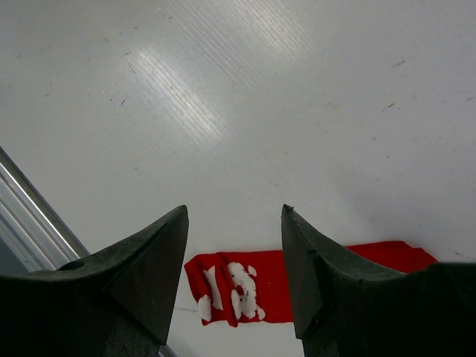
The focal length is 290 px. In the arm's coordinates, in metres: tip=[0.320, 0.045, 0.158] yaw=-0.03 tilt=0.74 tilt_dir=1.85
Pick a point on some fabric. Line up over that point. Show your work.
Fabric: pixel (236, 288)
Where the gripper would land: (280, 170)
Offset right in the image ≈ -0.043 m
Offset up in the image ≈ -0.129 m
Image right, in the arm's axes = (cos(yaw), sin(yaw)) = (cos(-0.03), sin(-0.03)) = (1.000, -0.030)
Image up, in the arm's axes = (-sin(yaw), cos(yaw)) = (0.030, 1.000)
Move = offset right * image right + offset up * image up = -0.043 * (1.000, -0.030) + (-0.129) * (0.030, 1.000) = (-0.047, -0.128) m
New position = tip + move = (0.320, 0.045) + (-0.047, -0.128) = (0.273, -0.083) m
Distance to move = sqrt((-0.047)^2 + (-0.128)^2) = 0.136 m
Already lined up (within 0.02 m)? 0.136 >= 0.02, so no
